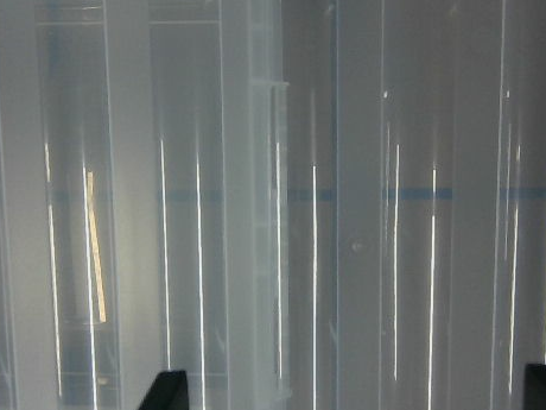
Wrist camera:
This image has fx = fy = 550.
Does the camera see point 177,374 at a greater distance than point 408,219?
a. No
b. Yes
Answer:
a. No
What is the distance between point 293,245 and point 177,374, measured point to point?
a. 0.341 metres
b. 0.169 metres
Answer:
a. 0.341 metres
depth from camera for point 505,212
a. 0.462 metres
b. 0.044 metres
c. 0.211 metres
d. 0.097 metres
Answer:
a. 0.462 metres
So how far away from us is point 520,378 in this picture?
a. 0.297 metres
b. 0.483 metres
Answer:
b. 0.483 metres
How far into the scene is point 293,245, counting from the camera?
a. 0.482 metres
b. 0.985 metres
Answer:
a. 0.482 metres
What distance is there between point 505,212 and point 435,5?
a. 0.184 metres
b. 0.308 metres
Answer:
a. 0.184 metres
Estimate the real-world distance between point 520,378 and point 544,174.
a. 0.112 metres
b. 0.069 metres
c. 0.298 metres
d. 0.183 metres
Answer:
d. 0.183 metres
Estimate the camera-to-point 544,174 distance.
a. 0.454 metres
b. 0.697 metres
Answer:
a. 0.454 metres
